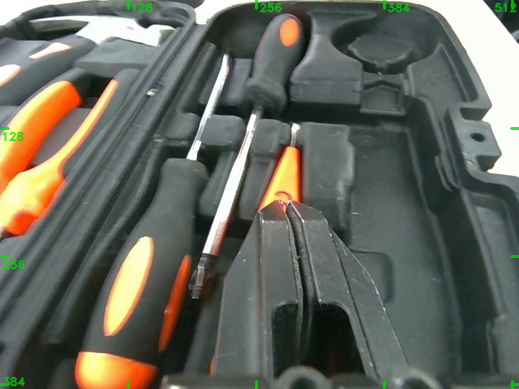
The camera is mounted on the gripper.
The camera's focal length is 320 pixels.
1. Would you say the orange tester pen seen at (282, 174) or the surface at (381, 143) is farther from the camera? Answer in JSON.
{"result": "surface at (381, 143)"}
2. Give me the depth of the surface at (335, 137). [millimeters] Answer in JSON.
{"result_mm": 129}
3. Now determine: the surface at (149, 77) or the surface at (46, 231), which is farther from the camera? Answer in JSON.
{"result": "surface at (149, 77)"}
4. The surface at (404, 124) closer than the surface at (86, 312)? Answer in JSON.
{"result": false}
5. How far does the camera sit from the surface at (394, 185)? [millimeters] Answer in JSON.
{"result_mm": 132}
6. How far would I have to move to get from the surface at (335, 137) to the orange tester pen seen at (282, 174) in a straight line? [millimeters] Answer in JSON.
{"result_mm": 28}
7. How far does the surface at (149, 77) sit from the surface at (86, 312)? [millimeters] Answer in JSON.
{"result_mm": 114}
